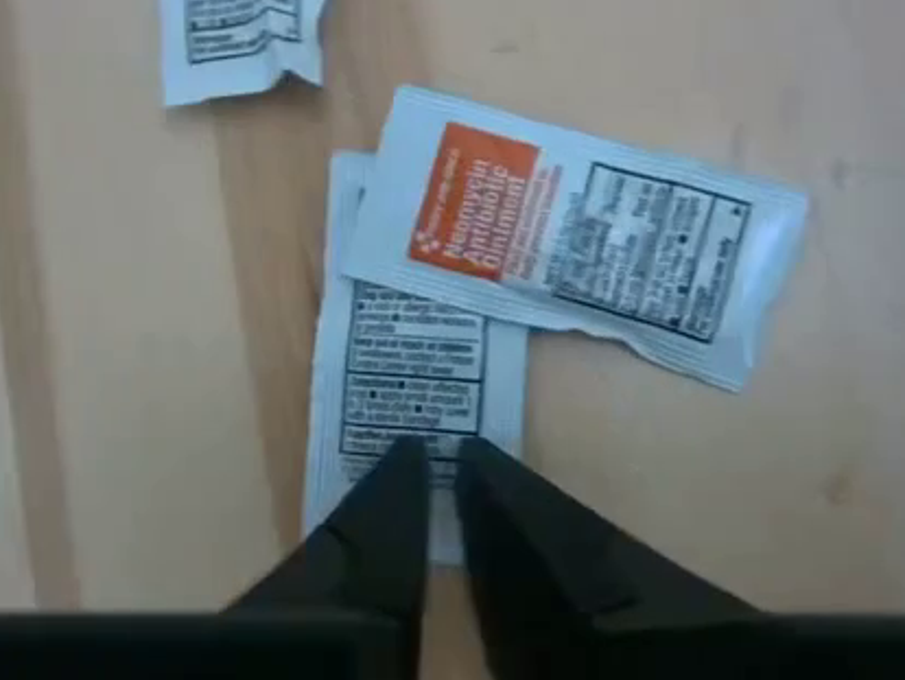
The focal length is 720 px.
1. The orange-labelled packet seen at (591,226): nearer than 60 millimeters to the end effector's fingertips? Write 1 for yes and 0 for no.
1
